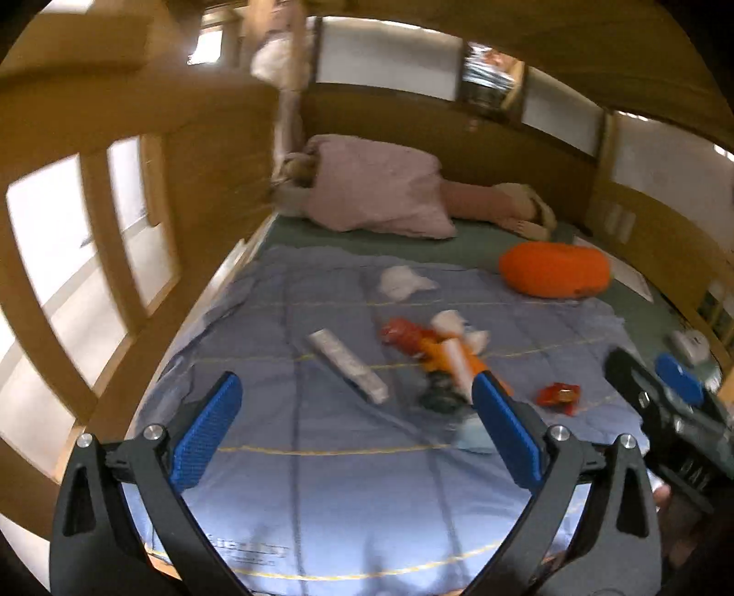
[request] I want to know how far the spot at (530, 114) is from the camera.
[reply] 1099 mm
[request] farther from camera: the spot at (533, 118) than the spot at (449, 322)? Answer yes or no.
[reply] yes
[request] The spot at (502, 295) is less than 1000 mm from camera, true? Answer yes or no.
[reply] yes
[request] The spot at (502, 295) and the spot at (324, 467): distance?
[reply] 556 mm
